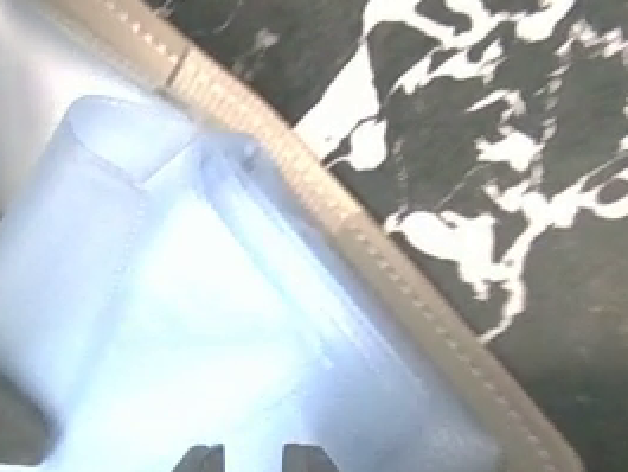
Point column 261, row 53 or point column 553, row 319: which one is nearer the camera?
Answer:
Point column 553, row 319.
So how far away from us is point column 167, row 383 in this picture? Round it. Write numbers in words.
Answer:
Seven inches.
What distance is there between point column 553, row 319 and point column 226, row 262? Round it. Write numbers in words.
Answer:
Two inches.
I want to know how far point column 167, row 383 is from point column 434, row 247. Round it. Write numbers in words.
Answer:
Two inches.
